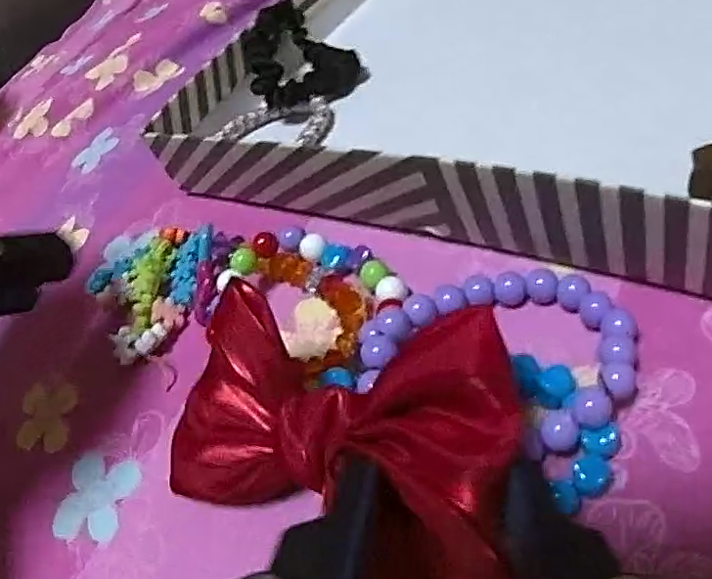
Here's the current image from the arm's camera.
How far is the surface at (635,479) to the surface at (50,97), in cm? -> 57.5cm.
How far is the surface at (193,551) to the surface at (103,335), in cm? -> 11.0cm.
How far is the surface at (250,353) to the surface at (448,25), in cm? -> 21.2cm.
I'm trying to figure out if the surface at (250,353) or the surface at (50,97) is closer to the camera. Which? -> The surface at (250,353).
In this image, which is closer: the surface at (193,551) or the surface at (448,25)? -> The surface at (193,551).
From where the camera stands, is the surface at (612,9) or the surface at (635,479) closer? -> The surface at (635,479).
At what distance from the camera does the surface at (103,335) appear, in cm? -> 23.3cm.
